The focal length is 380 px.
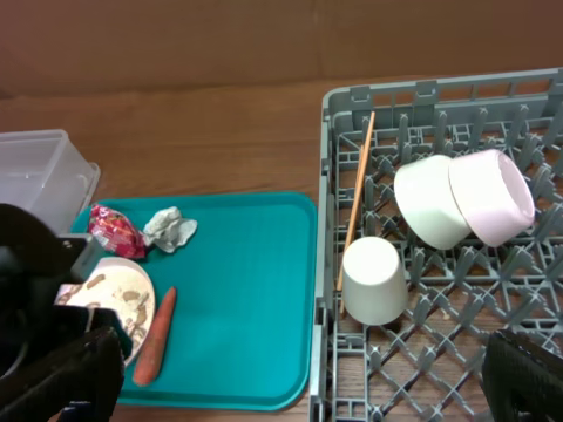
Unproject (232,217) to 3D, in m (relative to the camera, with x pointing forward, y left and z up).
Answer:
(0.604, 0.075, -0.010)

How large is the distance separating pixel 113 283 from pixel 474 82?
59.7 centimetres

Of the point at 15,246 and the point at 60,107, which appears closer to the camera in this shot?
the point at 15,246

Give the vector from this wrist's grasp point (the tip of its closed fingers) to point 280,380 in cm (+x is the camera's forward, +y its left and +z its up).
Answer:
(36.0, 0.5, -16.8)

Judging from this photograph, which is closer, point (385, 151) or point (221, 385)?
point (221, 385)

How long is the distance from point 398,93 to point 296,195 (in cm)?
21.4

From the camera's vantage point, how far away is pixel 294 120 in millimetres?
696

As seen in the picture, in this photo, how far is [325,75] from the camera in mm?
731

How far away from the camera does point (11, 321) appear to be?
24.7cm

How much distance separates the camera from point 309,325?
1.575 feet

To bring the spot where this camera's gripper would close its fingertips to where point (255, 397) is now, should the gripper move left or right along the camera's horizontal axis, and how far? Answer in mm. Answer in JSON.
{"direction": "left", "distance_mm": 36}

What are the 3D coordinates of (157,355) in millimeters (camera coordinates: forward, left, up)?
(488, 155, -183)

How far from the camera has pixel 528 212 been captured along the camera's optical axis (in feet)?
1.34

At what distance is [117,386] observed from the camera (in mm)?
97

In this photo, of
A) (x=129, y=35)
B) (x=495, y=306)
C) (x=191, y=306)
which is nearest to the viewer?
(x=495, y=306)

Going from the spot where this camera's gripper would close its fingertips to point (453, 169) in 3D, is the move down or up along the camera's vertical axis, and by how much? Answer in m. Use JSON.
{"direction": "up", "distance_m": 0.083}

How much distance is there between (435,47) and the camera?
2.097 feet

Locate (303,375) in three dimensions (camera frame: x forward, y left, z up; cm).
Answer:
(44.6, -2.6, -19.3)

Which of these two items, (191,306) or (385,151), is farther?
(385,151)

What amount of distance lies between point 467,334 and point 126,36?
773mm

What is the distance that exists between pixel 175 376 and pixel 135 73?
62.6 cm

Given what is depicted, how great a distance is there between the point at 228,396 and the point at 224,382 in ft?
0.06

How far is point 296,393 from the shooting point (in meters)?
0.43

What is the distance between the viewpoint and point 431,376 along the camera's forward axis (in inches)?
16.33

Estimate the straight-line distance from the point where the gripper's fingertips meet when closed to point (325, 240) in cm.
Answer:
34.6

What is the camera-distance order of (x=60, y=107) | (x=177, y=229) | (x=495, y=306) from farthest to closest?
(x=60, y=107) → (x=177, y=229) → (x=495, y=306)

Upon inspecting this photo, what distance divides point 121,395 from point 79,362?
481 mm
